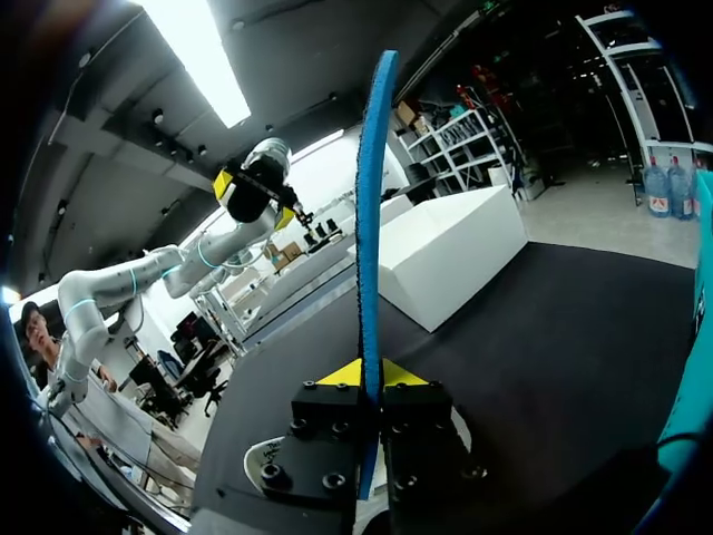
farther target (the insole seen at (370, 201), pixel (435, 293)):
pixel (435, 293)
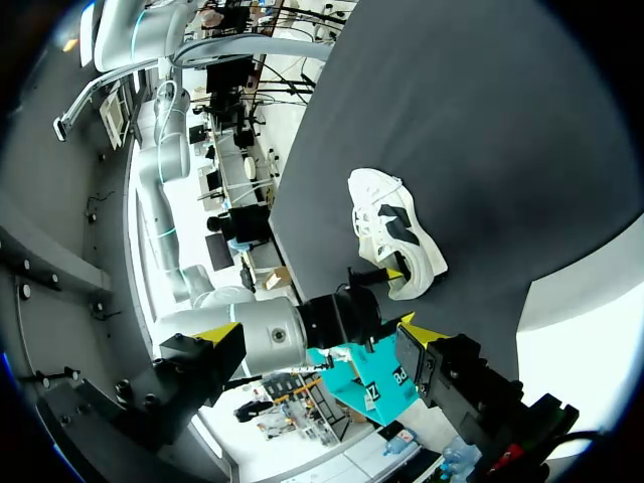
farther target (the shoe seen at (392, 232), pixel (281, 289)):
pixel (281, 289)
